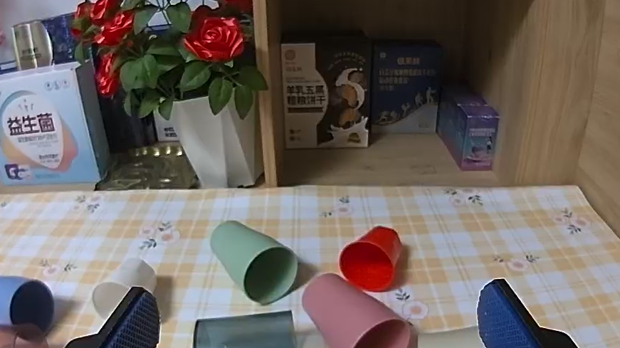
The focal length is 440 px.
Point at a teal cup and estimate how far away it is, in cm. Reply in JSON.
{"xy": [244, 258], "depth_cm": 46.1}
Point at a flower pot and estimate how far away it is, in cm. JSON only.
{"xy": [221, 146], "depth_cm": 69.5}
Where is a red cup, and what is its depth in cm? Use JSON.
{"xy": [366, 262], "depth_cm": 52.2}
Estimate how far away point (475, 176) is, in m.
0.793
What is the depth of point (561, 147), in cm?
67.7
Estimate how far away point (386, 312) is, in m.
0.381
